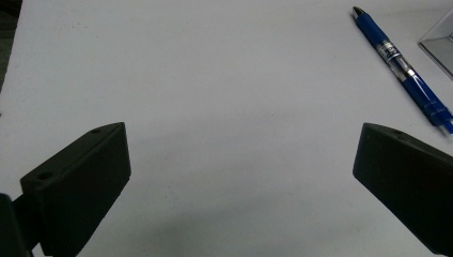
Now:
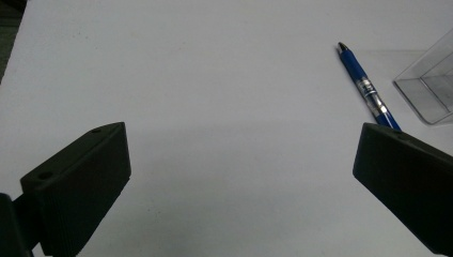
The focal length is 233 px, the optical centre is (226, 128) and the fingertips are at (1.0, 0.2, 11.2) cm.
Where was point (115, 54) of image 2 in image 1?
[116, 41]
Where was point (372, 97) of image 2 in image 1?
[396, 61]
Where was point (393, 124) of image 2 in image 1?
[424, 87]
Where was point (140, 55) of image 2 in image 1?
[142, 40]
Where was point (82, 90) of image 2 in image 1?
[85, 81]
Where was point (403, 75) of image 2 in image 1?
[429, 35]
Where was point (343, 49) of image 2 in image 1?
[359, 14]
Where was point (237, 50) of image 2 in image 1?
[244, 26]
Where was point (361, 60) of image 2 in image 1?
[380, 22]
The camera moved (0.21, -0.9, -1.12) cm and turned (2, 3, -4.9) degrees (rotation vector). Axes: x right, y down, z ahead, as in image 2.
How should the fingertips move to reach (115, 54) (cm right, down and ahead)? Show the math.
In image 1: (116, 41)
Lens distortion: small
With the camera's turn undone = (116, 41) rotated by (-2, -3, 4.9) degrees = (110, 38)
Parallax in y = 38 - 54 = -16 px
Pixels from centre = 38 - 128 = -90 px
Depth = (focal length * move down - pixels from centre * move ahead) / parallax = (233 * (-0.9) - (-90) * (-1.12)) / (-16) = (-209.7 - 100.8) / (-16) = -310.5 / (-16) = 19.4 cm
Right of the camera ≈ -9.3 cm
Down from the camera ≈ -6.3 cm
From the fingertips = (right, down, depth) - fingertips = (-9.3, -6.3, 19.4) - (1.0, 0.2, 11.2) = (-10.3, -6.5, 8.2) cm
Between the fingers? no
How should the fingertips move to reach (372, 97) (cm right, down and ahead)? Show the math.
In image 1: (396, 61)
Lens distortion: small
With the camera's turn undone = (396, 61) rotated by (-2, -3, 4.9) degrees = (381, 85)
Parallax in y = 85 - 97 = -12 px
Pixels from centre = 85 - 128 = -43 px
Depth = (focal length * move down - pixels from centre * move ahead) / parallax = (233 * (-0.9) - (-43) * (-1.12)) / (-12) = (-209.7 - 48.16) / (-12) = -257.86 / (-12) = 21.5 cm
Right of the camera = (x - centre x) * depth / focal length = (372 - 226) * 21.5 / 233 = 13.5 cm
Down from the camera = (y - centre y) * depth / focal length = (97 - 128) * 21.5 / 233 = -2.9 cm
From the fingertips = (right, down, depth) - fingertips = (13.5, -2.9, 21.5) - (1.0, 0.2, 11.2) = (12.5, -3.1, 10.3) cm
Between the fingers? no
